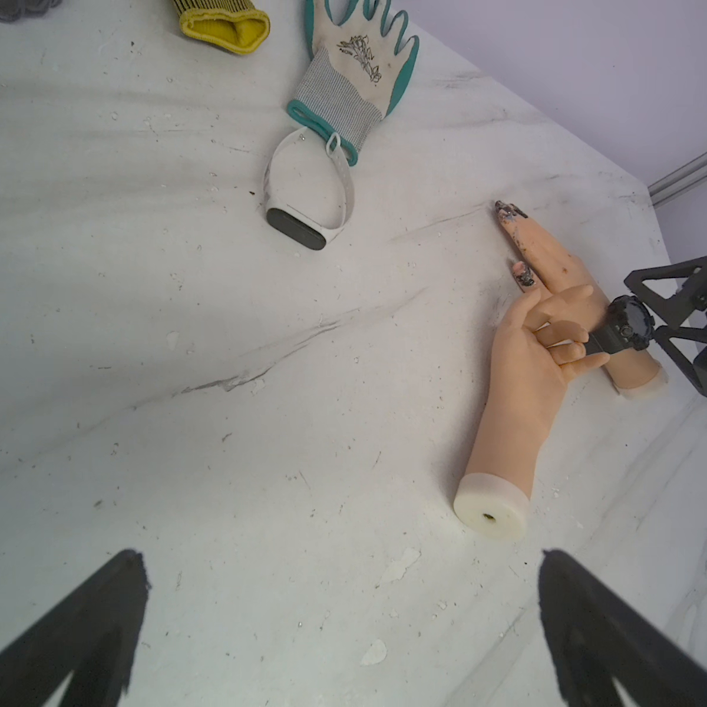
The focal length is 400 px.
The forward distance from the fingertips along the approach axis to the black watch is 12.2 inches.
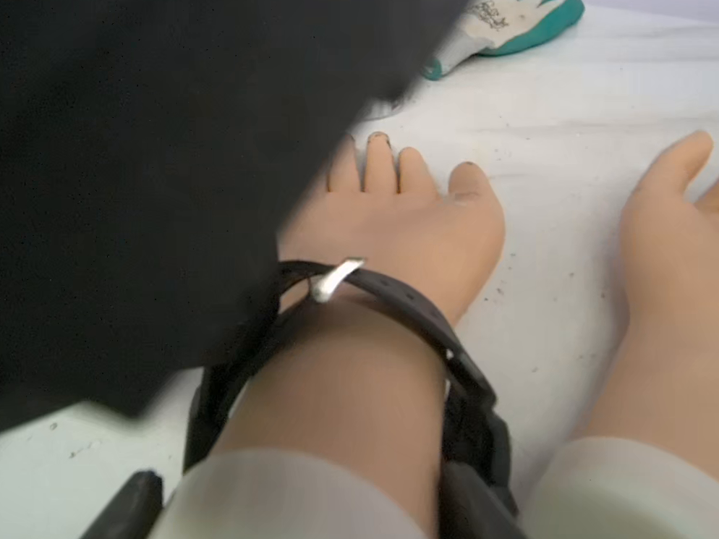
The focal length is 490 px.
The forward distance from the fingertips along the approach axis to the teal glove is 15.4 inches.
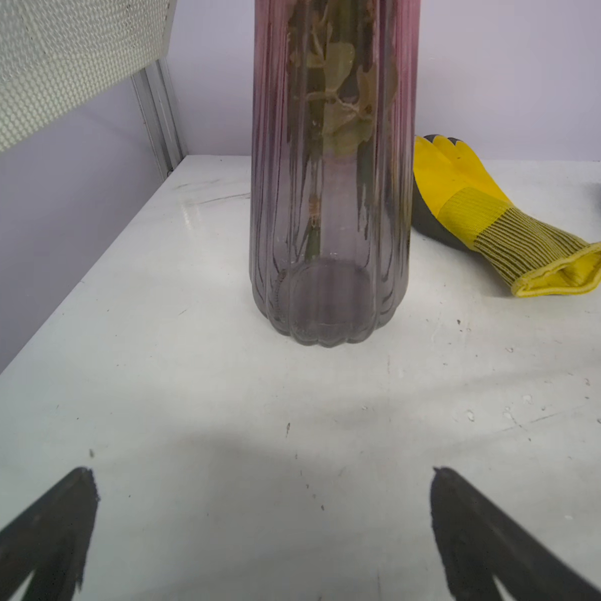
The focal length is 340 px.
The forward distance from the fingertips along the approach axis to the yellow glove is 5.2 inches.
